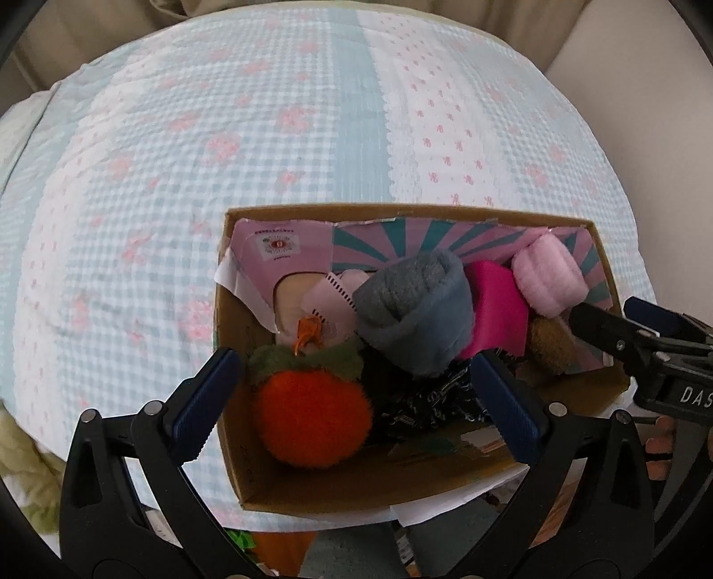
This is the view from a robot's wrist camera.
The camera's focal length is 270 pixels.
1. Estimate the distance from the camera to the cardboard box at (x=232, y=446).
The camera is 11.0 cm from the cardboard box at (x=232, y=446).
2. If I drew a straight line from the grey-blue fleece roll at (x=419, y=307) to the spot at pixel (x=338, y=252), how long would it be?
They're about 7.1 cm apart.
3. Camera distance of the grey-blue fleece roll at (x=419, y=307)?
Roughly 18.2 cm from the viewpoint.
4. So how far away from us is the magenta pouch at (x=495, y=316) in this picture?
Around 21.2 cm.
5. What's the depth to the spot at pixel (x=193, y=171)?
That's 26.6 cm.
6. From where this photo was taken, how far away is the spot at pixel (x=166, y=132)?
Estimated at 27.7 cm.
